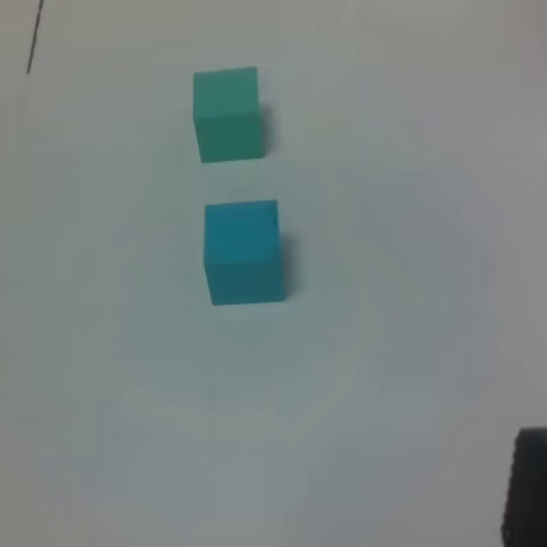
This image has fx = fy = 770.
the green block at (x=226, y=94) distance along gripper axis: 35.4 cm
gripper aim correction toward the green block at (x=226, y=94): 2.5 cm right, 0.4 cm up
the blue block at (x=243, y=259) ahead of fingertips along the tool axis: 25.0 cm
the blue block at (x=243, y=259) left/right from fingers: 2.7 cm right
